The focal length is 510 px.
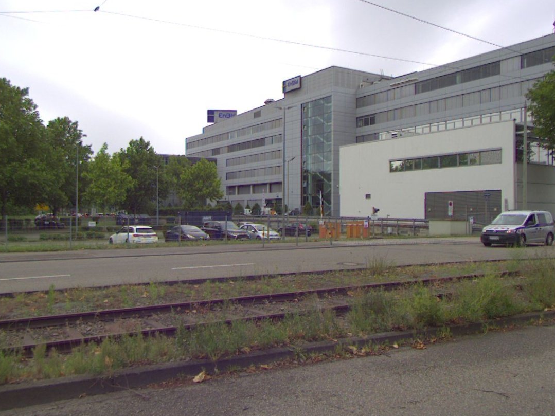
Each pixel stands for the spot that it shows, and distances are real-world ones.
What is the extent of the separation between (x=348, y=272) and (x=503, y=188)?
144ft

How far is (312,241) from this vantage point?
82.6 ft

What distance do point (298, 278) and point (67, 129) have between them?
68.8 meters

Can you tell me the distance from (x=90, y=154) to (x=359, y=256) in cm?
6396

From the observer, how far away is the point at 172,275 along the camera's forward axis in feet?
40.6

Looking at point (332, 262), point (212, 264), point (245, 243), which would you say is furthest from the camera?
point (245, 243)

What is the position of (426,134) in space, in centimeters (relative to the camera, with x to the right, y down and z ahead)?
(1638, -792, 5971)

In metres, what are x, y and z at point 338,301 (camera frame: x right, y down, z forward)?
(0.96, 1.47, 8.55)

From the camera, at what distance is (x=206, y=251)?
1921cm

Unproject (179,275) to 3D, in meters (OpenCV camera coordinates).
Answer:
(-2.22, 1.46, 11.14)

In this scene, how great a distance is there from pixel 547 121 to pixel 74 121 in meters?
59.5

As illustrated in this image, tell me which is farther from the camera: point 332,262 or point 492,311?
point 332,262

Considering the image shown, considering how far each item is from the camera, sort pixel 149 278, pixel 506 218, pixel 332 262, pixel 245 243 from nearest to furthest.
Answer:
pixel 149 278, pixel 332 262, pixel 245 243, pixel 506 218

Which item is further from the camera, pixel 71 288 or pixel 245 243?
pixel 245 243

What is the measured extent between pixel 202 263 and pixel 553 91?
1695 inches

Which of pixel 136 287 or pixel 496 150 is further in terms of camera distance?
pixel 496 150

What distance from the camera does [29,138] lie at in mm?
56447

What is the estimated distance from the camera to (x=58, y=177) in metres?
58.0

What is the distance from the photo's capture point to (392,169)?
63428 mm

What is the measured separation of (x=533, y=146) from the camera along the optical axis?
180ft

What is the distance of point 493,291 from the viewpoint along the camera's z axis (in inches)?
318

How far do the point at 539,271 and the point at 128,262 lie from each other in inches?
408

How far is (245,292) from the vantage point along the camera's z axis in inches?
365
